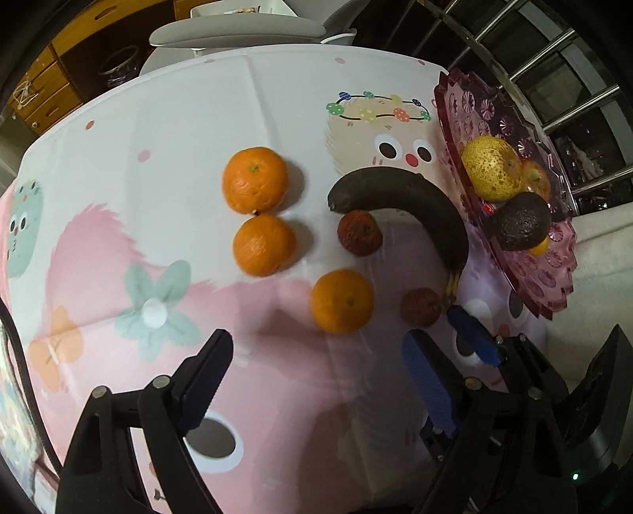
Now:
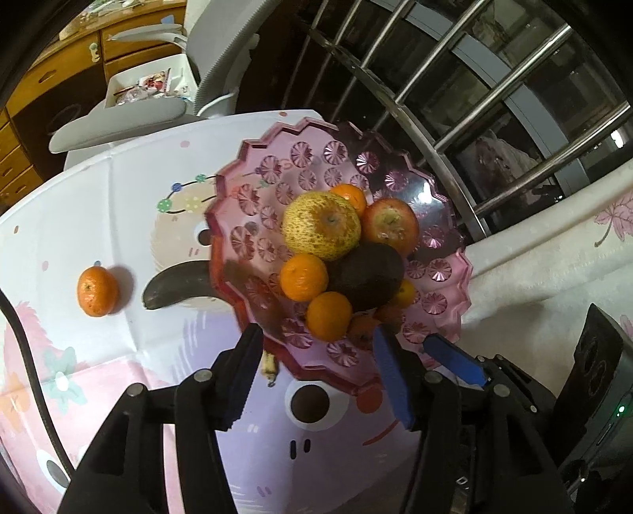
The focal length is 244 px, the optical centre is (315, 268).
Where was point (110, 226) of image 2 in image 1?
[262, 116]
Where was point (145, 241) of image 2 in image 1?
[318, 138]
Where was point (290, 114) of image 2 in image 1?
[427, 64]
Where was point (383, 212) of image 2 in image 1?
[530, 170]
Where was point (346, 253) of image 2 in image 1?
[515, 195]
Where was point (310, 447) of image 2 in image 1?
hidden
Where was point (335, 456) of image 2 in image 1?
hidden
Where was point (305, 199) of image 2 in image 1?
[491, 139]
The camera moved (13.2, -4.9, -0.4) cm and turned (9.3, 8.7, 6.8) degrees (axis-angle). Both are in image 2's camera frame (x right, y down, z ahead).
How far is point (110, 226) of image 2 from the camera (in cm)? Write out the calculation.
In image 1: (262, 116)
Lens distortion: too large to triangulate
Depth by eye: about 18.8 cm
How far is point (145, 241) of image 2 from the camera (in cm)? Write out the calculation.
In image 1: (318, 138)
Lens distortion: too large to triangulate
Depth by eye: about 20.0 cm
